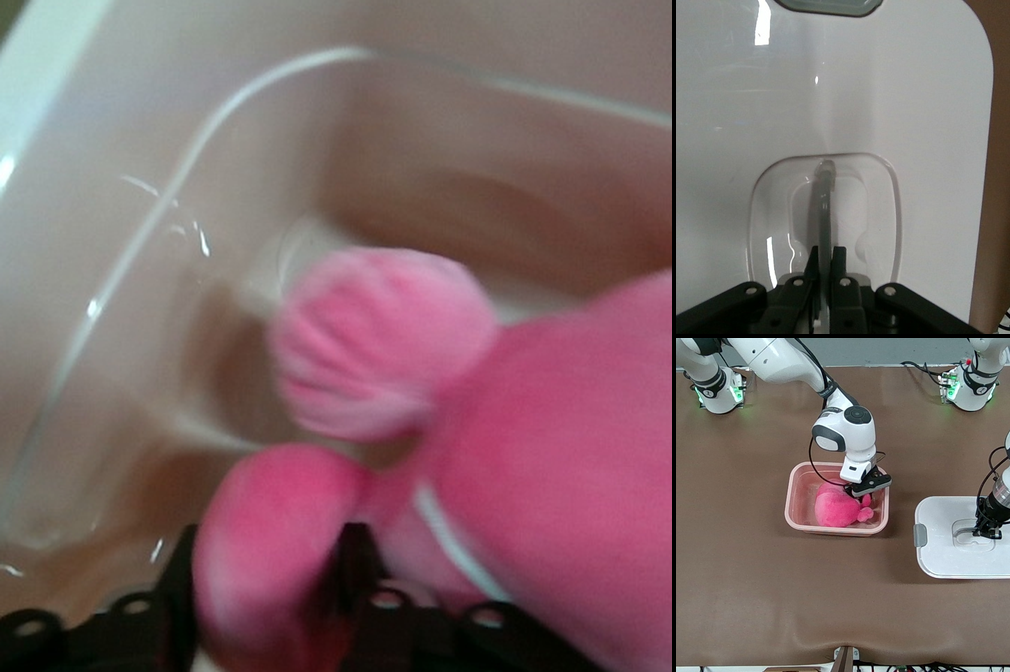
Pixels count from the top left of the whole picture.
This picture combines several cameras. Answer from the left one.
Q1. Determine the left-right offset of the toy near (627, 476) from the fingertips.
A1. 7.2 cm right

Q2. Up-down offset from the TCP line to the toy near (627, 476), per the wrist camera?
A2. 3.9 cm up

